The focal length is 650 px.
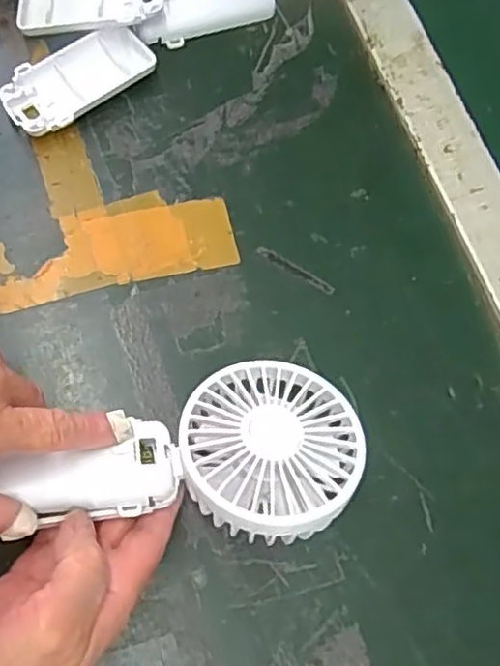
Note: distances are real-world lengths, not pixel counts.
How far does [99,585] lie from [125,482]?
53 mm

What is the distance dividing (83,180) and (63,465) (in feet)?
0.597

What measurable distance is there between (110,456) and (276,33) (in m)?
0.301

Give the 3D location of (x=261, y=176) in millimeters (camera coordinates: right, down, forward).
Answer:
(4, -99, 410)

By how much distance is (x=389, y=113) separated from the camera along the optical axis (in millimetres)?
434

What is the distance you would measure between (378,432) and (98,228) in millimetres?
202

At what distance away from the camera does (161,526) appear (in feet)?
1.039

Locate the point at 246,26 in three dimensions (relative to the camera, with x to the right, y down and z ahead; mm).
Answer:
(-6, -205, 434)

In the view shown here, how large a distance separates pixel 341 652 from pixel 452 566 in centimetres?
7.6

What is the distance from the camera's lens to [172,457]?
1.064 ft

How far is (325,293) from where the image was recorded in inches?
15.72

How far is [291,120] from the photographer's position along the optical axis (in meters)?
0.426

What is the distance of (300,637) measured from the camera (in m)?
0.350

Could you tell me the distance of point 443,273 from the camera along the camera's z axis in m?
0.412

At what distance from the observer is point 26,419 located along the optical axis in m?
0.269

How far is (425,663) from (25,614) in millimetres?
217

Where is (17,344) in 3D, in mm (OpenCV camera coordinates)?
(-136, 6, 360)

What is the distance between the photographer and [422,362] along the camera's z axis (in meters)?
0.401
